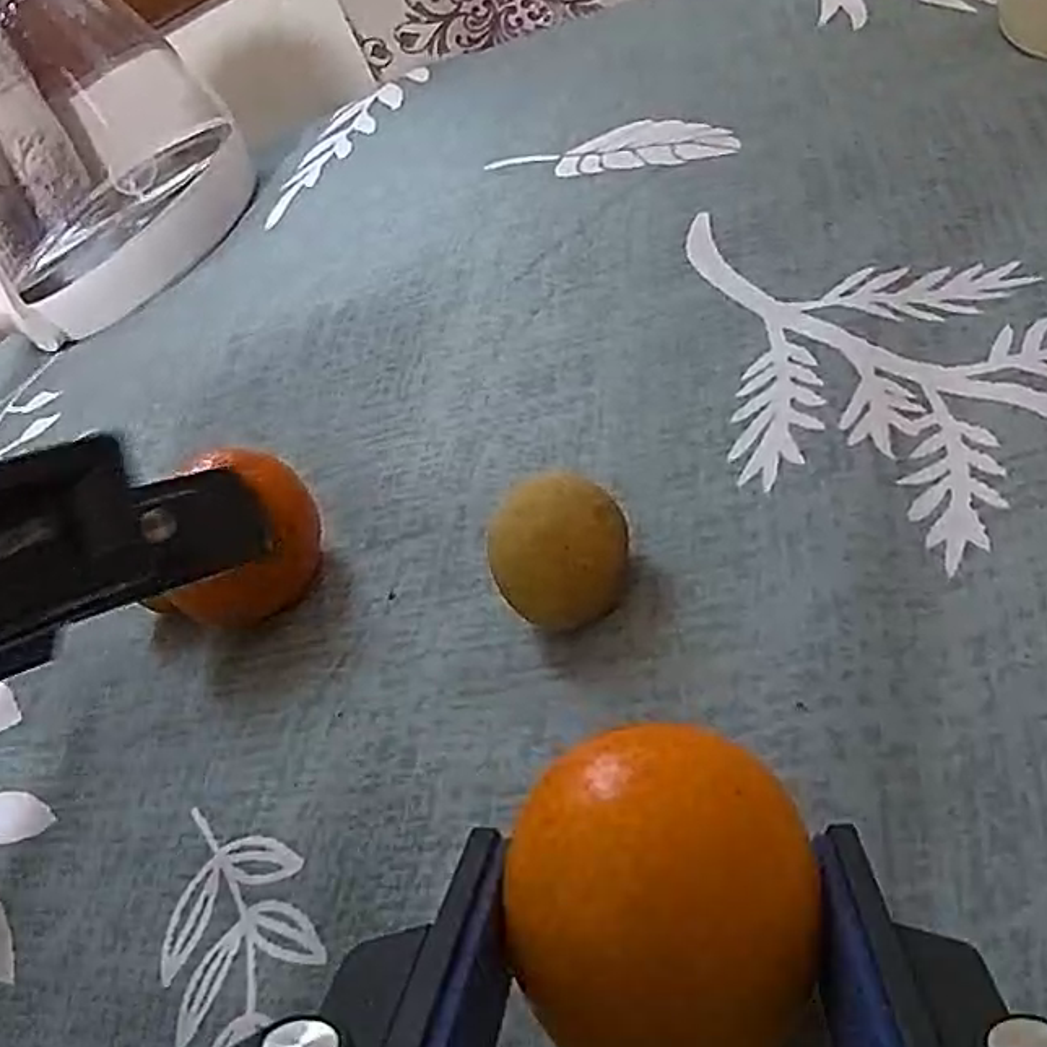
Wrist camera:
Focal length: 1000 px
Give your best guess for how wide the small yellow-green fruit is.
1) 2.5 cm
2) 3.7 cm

1

